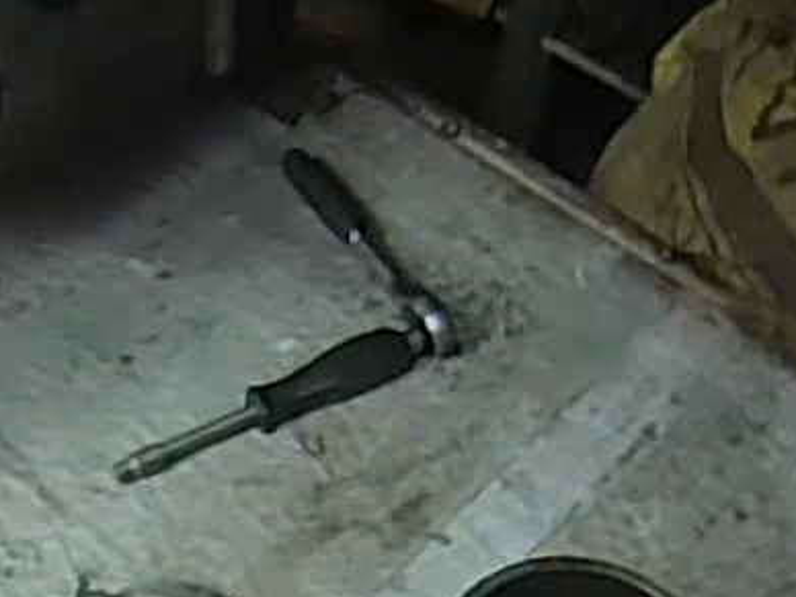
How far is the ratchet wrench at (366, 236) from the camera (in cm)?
80.1
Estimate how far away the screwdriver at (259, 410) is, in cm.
73.0
